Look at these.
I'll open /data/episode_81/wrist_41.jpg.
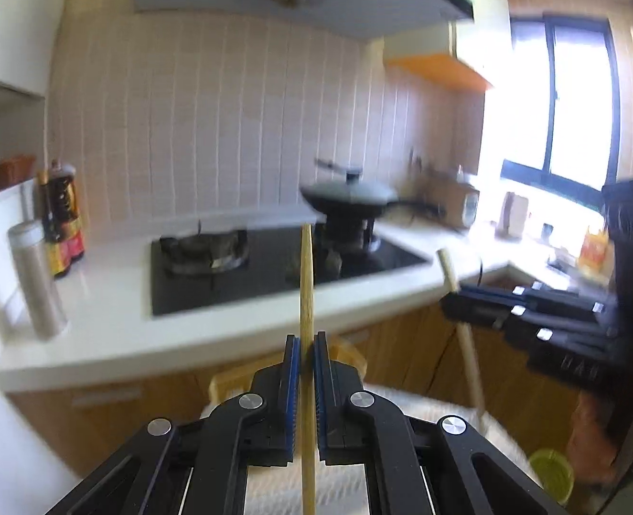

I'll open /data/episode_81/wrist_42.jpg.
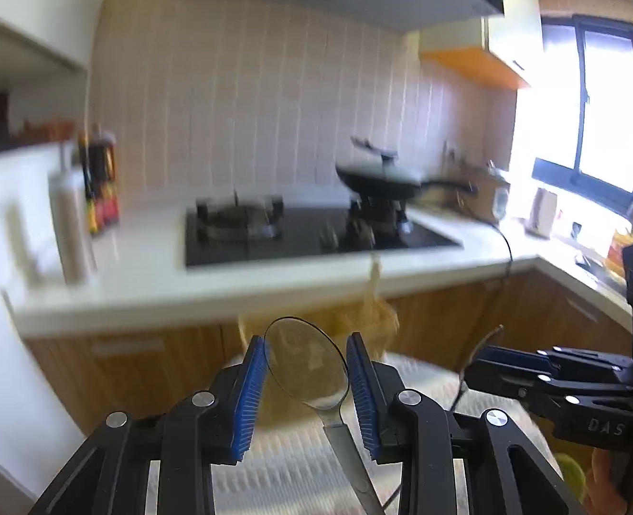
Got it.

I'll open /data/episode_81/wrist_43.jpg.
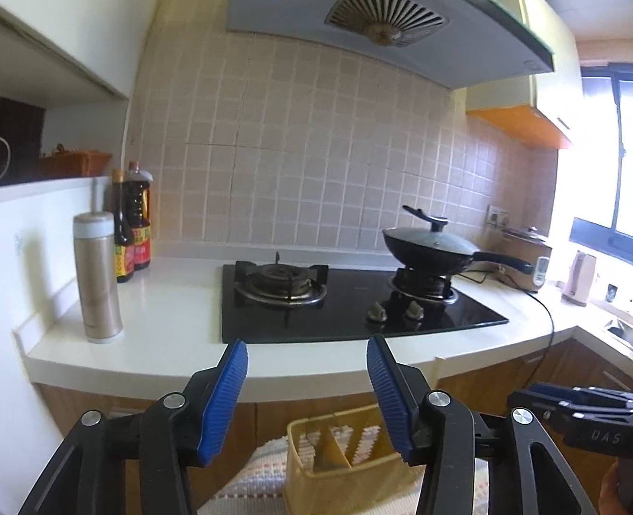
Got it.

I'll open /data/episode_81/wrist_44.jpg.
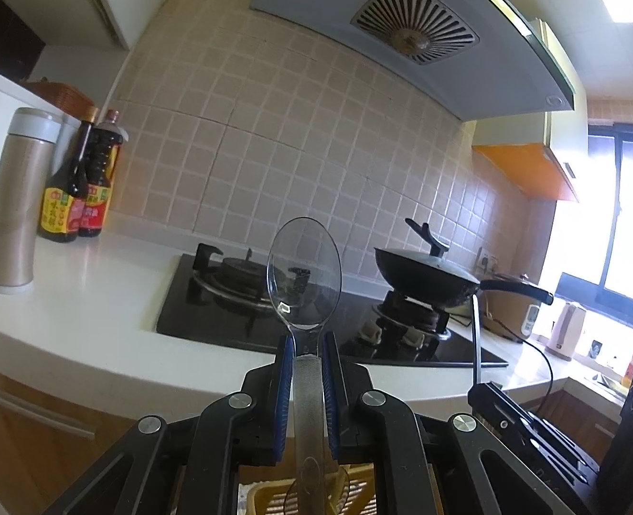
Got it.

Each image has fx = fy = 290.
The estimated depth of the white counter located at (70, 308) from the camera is 23 centimeters.
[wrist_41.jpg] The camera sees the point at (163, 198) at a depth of 84 centimeters.
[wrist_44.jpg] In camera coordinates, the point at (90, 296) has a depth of 28 centimeters.
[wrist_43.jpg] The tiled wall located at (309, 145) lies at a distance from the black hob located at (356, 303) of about 53 centimeters.
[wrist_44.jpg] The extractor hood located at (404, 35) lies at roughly 61 centimeters from the camera.
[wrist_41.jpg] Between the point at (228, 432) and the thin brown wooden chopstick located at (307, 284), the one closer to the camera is the point at (228, 432).
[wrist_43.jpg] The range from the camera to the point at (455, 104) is 100 centimeters.
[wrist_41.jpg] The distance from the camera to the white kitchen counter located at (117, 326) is 41 centimeters.
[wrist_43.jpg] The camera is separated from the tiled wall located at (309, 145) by 90 centimeters.
